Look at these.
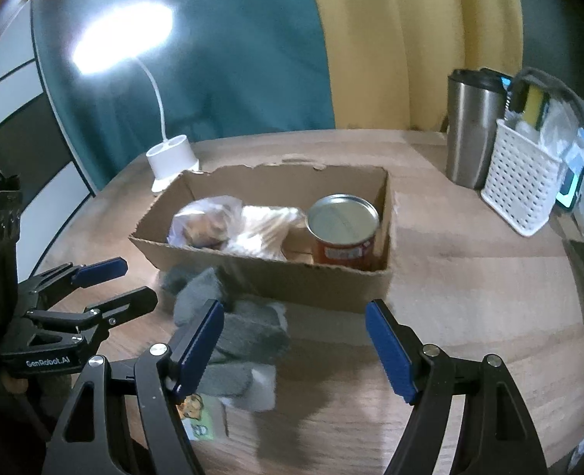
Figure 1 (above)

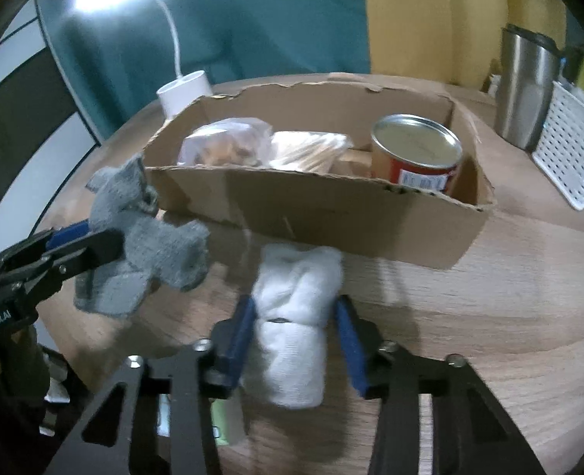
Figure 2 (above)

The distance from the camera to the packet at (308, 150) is 174 mm.
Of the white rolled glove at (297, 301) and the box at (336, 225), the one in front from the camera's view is the white rolled glove.
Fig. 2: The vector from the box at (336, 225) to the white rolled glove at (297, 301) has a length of 48 mm.
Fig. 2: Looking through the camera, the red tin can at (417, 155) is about 104 mm away.
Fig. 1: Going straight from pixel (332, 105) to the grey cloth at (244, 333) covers 460 mm.
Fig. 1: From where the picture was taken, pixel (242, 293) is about 221 mm away.
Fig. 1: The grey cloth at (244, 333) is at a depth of 147 mm.
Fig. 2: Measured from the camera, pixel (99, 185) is 132 mm away.
